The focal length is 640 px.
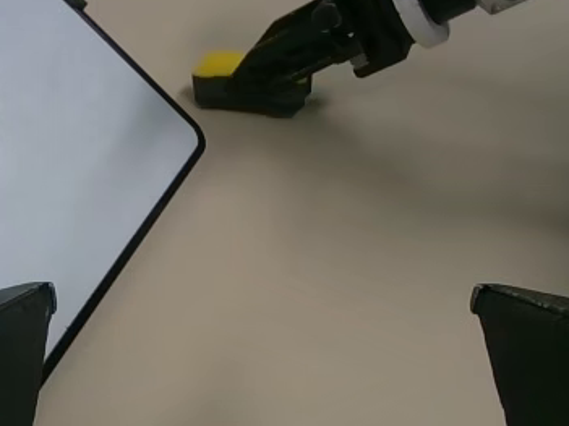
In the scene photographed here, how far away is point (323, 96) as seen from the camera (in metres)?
0.444

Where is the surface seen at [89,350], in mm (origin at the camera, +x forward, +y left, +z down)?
(280, 88, 63)

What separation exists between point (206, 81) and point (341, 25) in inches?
4.02

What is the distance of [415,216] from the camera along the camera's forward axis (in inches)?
14.14

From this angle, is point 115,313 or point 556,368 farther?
point 115,313

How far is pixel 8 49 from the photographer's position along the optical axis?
273mm

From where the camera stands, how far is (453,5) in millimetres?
322

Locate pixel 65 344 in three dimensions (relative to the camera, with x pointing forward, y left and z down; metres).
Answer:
(0.241, 0.086, 0.052)

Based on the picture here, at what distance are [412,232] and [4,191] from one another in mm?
207

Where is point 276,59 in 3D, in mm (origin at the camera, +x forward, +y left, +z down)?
(377, 6, -88)

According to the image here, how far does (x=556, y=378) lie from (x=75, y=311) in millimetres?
201

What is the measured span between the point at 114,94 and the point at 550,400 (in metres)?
0.268

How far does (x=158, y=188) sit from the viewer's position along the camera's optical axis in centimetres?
30.6

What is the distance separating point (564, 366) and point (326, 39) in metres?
0.295

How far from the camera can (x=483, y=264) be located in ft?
1.086

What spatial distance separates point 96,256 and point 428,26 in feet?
0.640

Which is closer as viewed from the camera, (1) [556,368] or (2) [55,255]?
(1) [556,368]

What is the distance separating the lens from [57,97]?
283mm

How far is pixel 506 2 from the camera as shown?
1.041ft

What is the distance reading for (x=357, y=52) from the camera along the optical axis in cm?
35.5
